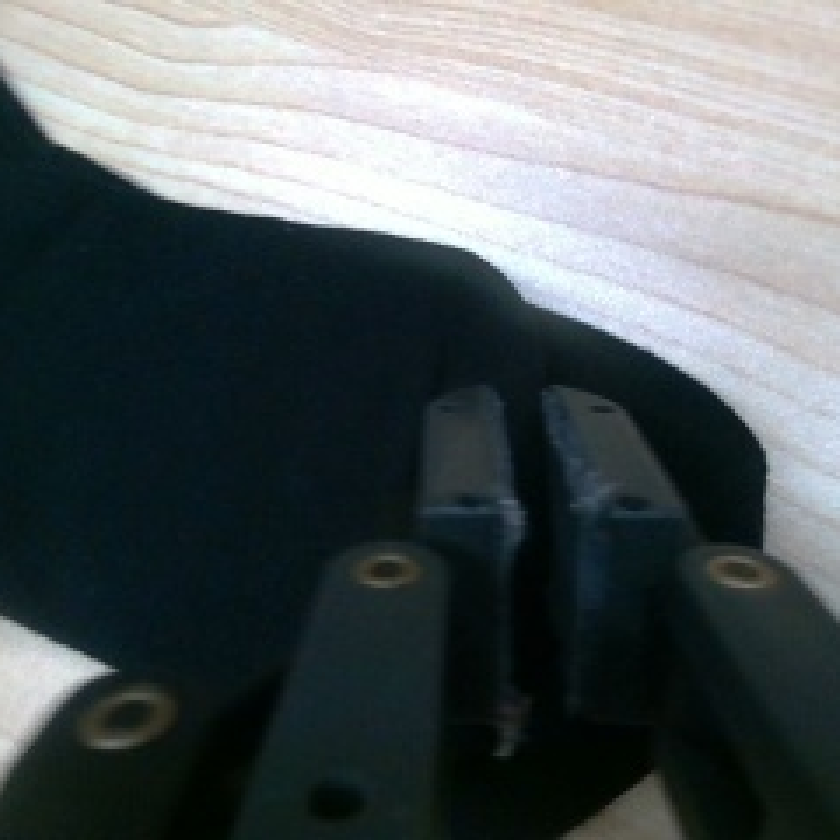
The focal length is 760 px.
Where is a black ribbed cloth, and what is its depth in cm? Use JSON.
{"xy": [71, 390], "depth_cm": 13.0}
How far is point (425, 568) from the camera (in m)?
0.07
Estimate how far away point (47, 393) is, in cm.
13.1
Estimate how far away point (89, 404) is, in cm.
12.8
